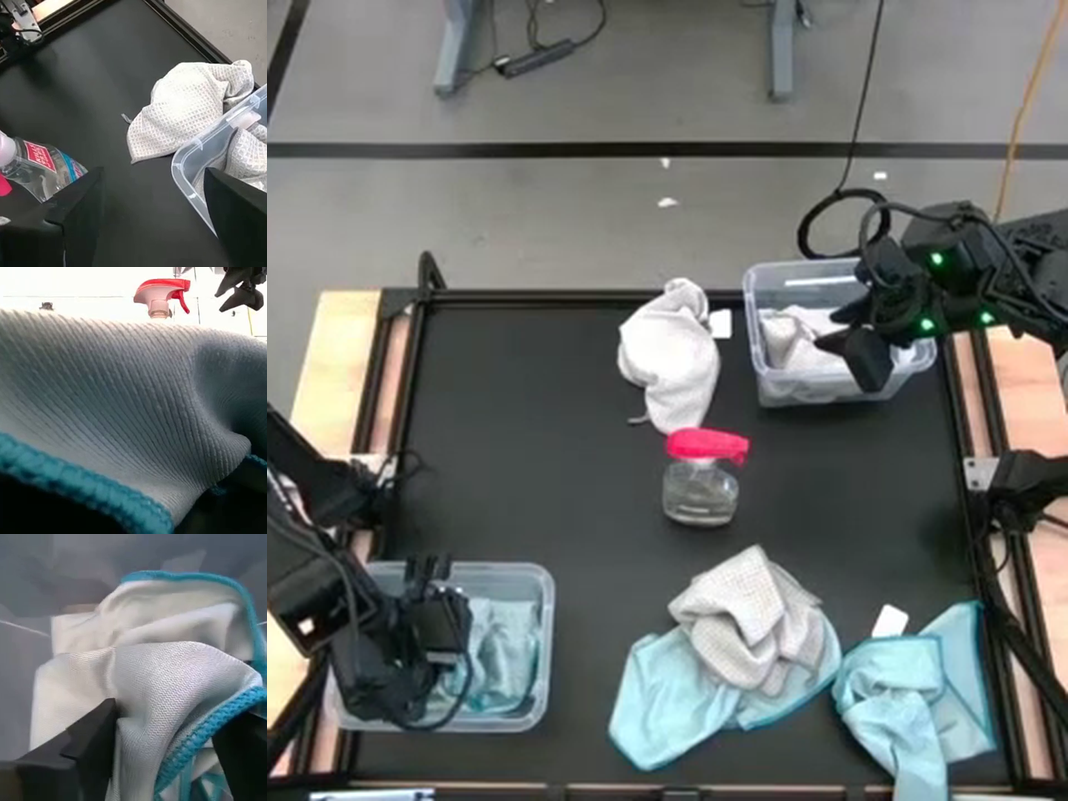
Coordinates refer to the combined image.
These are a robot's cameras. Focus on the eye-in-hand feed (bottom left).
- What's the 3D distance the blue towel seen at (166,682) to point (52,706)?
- 74 mm
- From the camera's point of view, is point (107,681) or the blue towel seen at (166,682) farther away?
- Point (107,681)
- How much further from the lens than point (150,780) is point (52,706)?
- 52 mm
